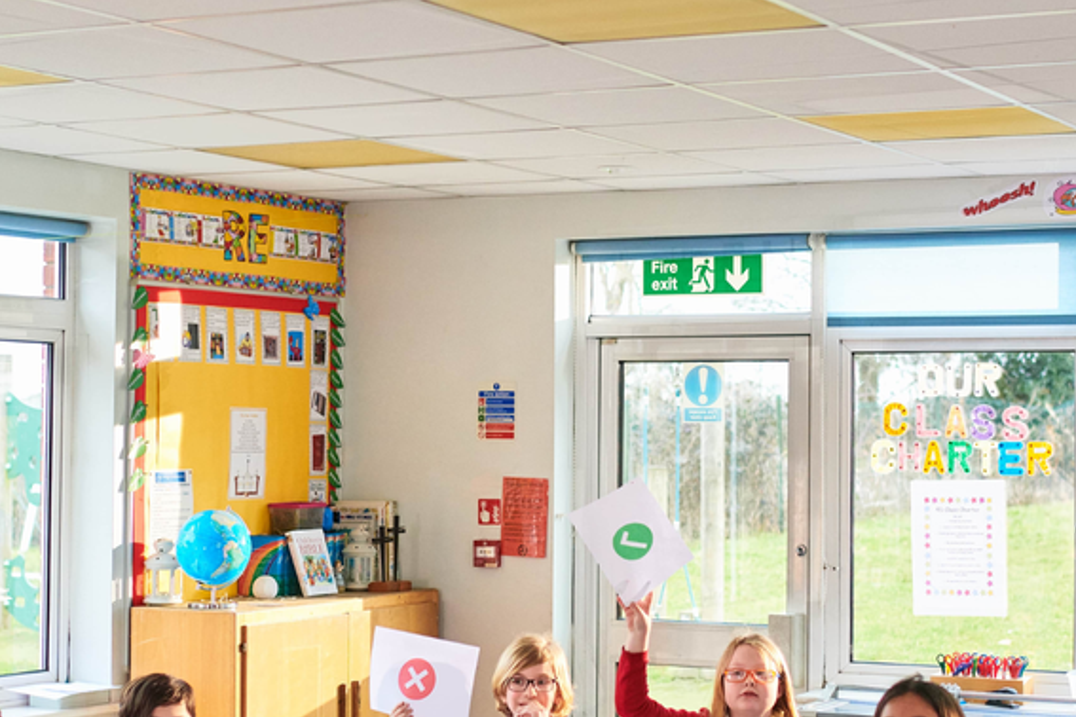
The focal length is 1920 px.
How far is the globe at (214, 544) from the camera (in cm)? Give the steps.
Edges: (211, 509), (211, 590)
Actual size ≈ 28.1 cm
Apparent size = 590 - 509 = 81 px
Depth = focal length · actual size / apparent size = 1920 · 28.1 / 81 = 666.1 cm
